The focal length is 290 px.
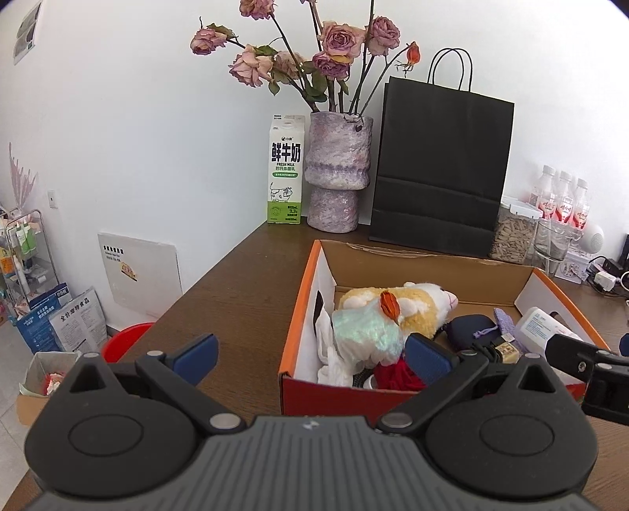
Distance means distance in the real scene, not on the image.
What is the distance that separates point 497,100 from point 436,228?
0.285 meters

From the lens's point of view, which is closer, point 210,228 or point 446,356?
point 446,356

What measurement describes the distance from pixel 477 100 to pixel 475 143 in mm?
86

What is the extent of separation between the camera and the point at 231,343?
0.955ft

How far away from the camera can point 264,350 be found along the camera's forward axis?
286 millimetres

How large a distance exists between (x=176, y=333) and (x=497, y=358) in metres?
0.328

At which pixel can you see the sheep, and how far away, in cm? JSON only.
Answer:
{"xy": [420, 316], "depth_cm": 24.5}

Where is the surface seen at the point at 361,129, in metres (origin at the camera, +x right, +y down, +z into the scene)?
(0.092, -0.248, 0.499)

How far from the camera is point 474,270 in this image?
353 mm

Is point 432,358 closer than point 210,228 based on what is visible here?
Yes

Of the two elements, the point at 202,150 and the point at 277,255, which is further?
the point at 202,150

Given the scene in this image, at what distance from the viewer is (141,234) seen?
2.837 feet

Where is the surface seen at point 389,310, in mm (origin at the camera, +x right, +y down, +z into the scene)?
(60, 37, 219)

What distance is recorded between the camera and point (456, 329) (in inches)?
11.25

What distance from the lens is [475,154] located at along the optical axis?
0.457 meters

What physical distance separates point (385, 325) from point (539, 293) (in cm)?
28.0

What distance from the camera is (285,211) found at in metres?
0.612

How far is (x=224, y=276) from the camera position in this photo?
41.5cm
